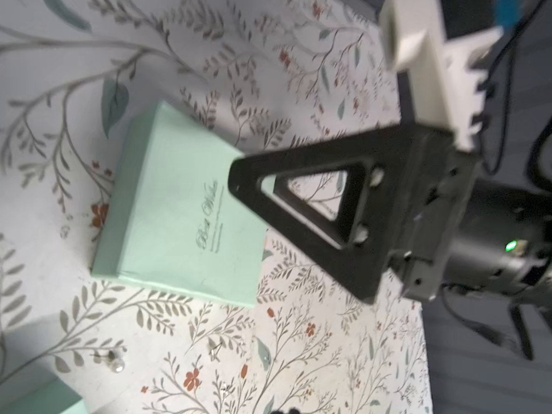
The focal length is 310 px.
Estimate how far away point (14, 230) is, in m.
0.141
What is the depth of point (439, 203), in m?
0.125
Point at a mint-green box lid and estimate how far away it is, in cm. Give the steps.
Pixel: (180, 239)
Opposite edges: (173, 291), (205, 129)
Apparent size = √((205 - 173)² + (291 - 129)²) = 165 px
Physical size ≈ 8.5 cm
Depth = focal length × physical size / apparent size = 310 × 8.5 / 165 = 16.0 cm
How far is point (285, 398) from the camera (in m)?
0.283
